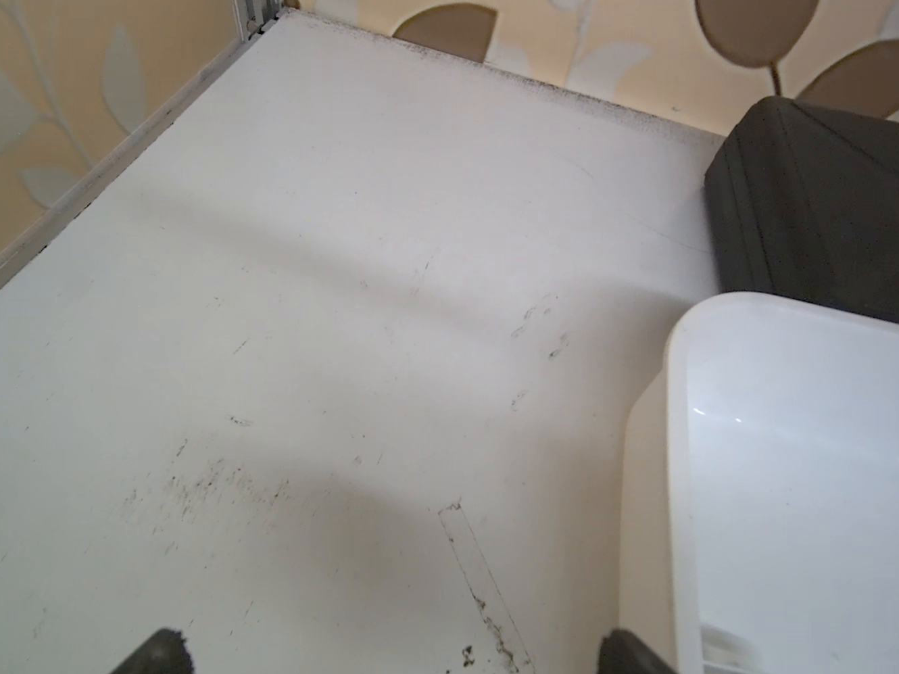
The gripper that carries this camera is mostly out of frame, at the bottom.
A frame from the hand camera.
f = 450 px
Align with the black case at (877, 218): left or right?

Confirmed: right.

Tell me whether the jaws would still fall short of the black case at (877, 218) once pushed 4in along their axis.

yes

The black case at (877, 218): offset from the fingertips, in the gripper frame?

Move the gripper 10.4in to the right, 2.3in up and 7.9in forward.

